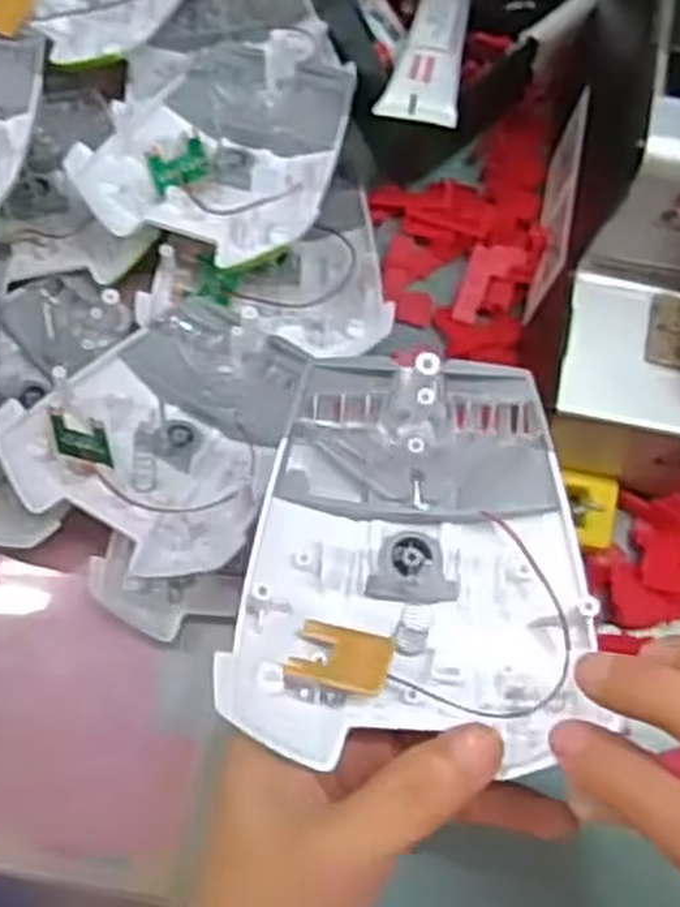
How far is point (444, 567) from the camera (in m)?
0.257
